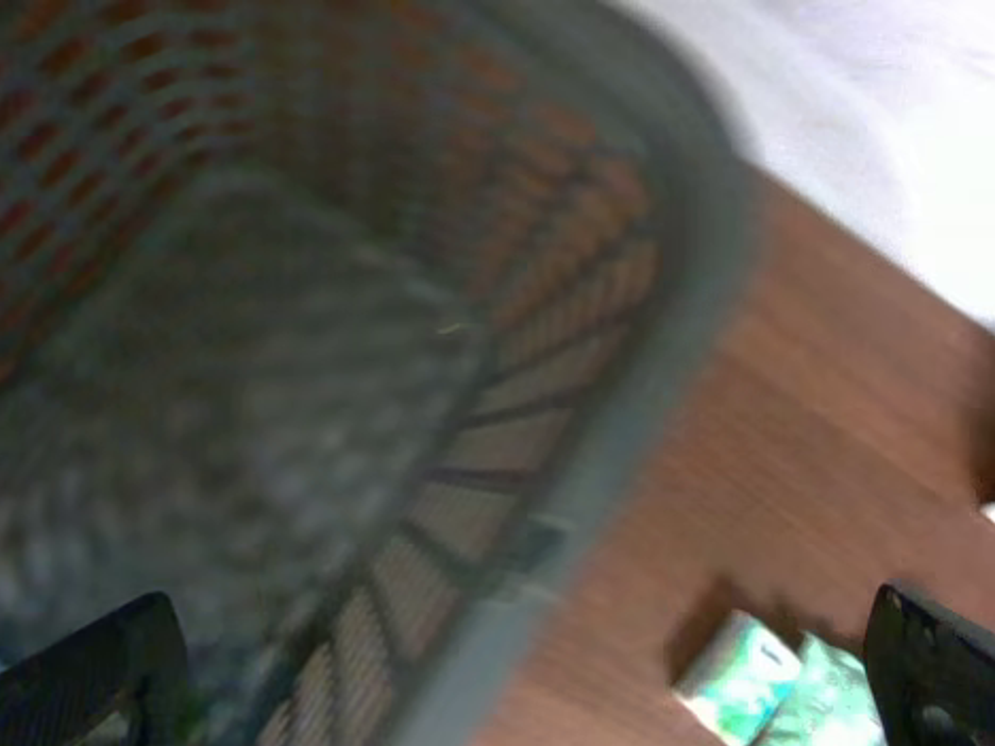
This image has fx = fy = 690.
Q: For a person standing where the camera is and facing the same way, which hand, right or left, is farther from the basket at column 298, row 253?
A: right
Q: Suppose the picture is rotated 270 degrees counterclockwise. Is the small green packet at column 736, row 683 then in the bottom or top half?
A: bottom
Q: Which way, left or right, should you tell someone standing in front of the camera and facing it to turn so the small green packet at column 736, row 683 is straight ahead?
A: left
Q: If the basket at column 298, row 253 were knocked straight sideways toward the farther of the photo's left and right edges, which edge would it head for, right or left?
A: right
